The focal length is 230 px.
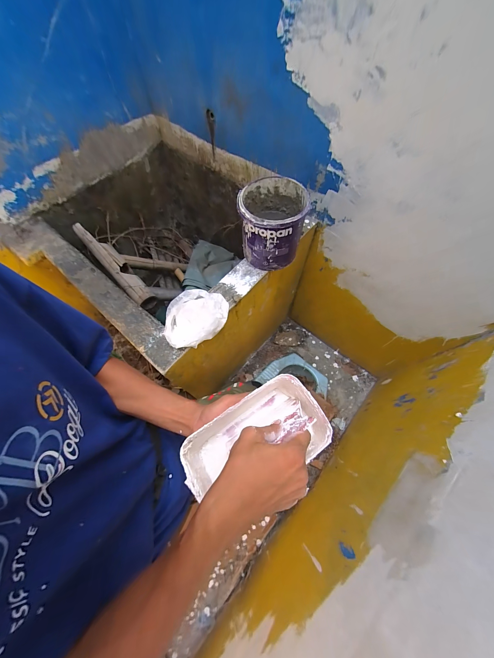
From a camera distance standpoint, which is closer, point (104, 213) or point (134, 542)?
point (134, 542)

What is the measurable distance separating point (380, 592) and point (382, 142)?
37.32 inches

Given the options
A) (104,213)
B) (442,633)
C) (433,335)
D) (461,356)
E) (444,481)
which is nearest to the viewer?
(442,633)

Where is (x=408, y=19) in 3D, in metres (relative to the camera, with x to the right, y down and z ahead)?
(0.279, -0.534, 0.399)

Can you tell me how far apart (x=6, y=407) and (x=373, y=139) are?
0.811 metres

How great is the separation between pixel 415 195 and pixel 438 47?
0.811 feet

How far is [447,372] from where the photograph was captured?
2.443ft

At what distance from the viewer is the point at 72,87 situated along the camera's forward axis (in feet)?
2.424

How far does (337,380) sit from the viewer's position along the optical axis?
131.4cm

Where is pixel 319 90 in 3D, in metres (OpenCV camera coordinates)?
(0.179, -0.586, 0.569)

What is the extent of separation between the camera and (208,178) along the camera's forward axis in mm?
1051

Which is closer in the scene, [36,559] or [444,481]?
[36,559]

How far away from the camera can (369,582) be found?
0.469 meters

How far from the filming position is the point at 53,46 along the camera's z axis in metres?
0.658

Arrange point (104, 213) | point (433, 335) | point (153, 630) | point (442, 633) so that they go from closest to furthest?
point (153, 630)
point (442, 633)
point (433, 335)
point (104, 213)

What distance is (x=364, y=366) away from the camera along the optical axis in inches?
50.22

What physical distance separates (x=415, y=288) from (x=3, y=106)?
1.352m

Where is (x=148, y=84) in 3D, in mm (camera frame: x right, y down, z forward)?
(-381, -946, 895)

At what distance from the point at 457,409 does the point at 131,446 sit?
758mm

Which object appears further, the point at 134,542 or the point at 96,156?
the point at 96,156

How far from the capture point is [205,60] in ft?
2.483

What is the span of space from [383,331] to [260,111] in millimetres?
940

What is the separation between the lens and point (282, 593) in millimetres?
707
